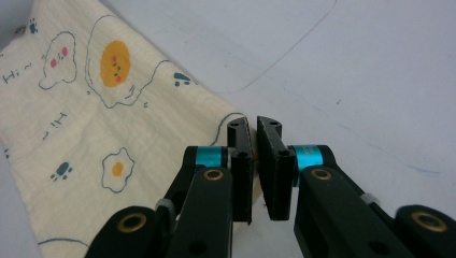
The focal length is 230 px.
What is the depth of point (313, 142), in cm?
14.0
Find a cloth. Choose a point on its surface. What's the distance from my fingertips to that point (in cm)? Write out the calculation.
Where the fingertips would meet: at (246, 142), depth ≈ 11.2 cm
Cloth: at (107, 111), depth ≈ 18.7 cm
Ahead = object depth − fingertip depth = 18.7 − 11.2 = 7.5 cm
Right of the fingertips ≈ -10.6 cm
Down from the fingertips ≈ -2.1 cm
Distance = √(ahead² + right² + down²) = √(7.5² + (-10.6)² + (-2.1)²) = 13.2 cm
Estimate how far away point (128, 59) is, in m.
0.179
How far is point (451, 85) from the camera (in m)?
0.137
